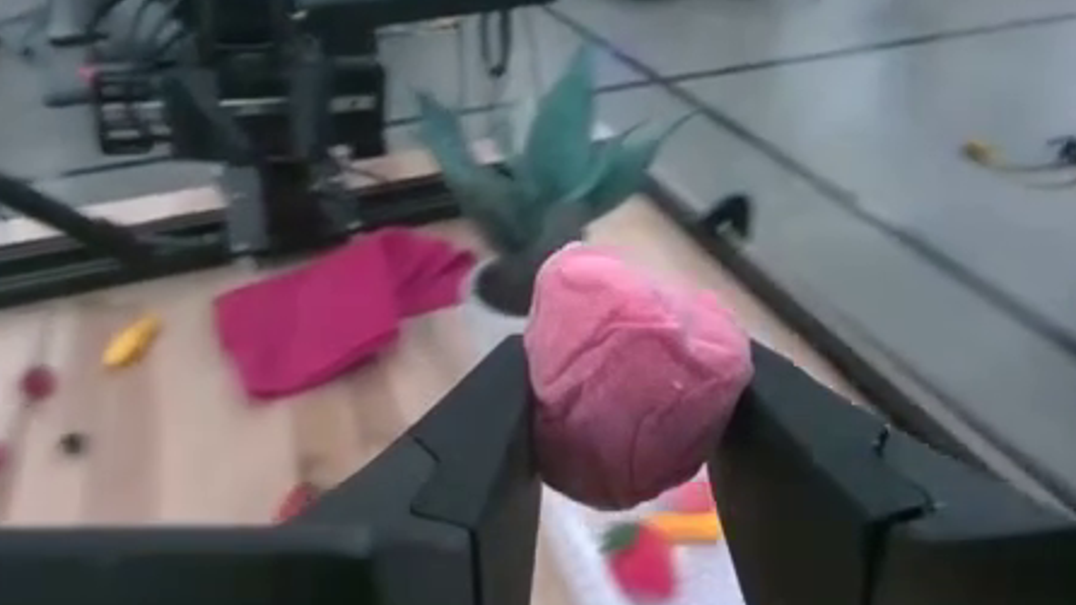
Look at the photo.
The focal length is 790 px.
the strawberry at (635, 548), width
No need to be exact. about 3 centimeters
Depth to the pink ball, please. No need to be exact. about 9 centimeters
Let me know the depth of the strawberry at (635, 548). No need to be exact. about 44 centimeters
